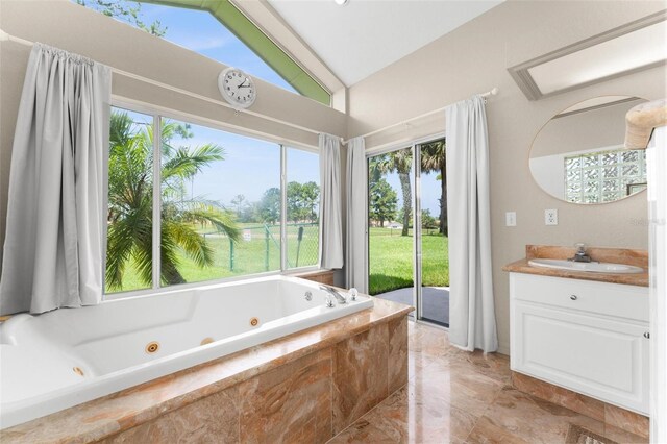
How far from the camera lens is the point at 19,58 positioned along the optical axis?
172 cm

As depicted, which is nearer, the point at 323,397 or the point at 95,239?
the point at 323,397

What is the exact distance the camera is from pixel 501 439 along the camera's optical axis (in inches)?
55.3

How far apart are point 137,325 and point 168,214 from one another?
96 centimetres

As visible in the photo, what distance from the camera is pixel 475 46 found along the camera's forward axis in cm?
246

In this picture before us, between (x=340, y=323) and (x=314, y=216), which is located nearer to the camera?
(x=340, y=323)

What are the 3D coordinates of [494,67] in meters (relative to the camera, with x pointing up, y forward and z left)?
(1.31, 2.35, -1.37)

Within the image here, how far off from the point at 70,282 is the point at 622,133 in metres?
3.60

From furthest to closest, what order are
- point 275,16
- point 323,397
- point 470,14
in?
1. point 275,16
2. point 470,14
3. point 323,397

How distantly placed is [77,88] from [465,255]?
3122mm

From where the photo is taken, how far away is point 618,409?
1440mm

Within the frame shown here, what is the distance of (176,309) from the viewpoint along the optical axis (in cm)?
206

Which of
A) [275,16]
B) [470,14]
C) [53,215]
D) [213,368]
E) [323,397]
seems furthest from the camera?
[275,16]

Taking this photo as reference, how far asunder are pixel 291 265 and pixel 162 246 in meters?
1.41

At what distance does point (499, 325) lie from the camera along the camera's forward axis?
2.31m

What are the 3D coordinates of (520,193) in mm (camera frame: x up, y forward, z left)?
(230, 2217, -1498)

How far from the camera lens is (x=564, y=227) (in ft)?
6.56

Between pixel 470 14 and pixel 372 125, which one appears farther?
pixel 372 125

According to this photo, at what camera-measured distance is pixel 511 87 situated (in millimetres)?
2240

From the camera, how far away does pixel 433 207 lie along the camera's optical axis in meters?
2.92

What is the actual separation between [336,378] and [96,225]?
185cm

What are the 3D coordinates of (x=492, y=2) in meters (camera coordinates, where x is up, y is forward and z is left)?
(1.83, 2.30, -1.32)

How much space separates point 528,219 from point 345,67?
105 inches
